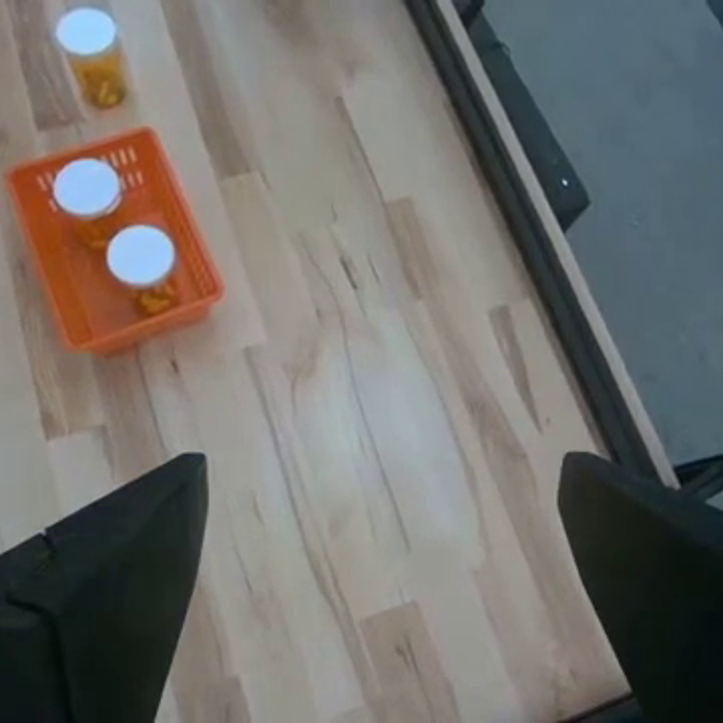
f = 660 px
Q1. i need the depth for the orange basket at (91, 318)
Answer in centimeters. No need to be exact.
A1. approx. 50 centimeters

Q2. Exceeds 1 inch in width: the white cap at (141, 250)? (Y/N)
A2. Y

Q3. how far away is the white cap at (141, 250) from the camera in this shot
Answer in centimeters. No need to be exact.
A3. approx. 44 centimeters

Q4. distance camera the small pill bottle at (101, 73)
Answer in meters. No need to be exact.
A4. approx. 0.52 meters

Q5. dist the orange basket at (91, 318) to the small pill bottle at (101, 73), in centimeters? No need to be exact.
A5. approx. 20 centimeters

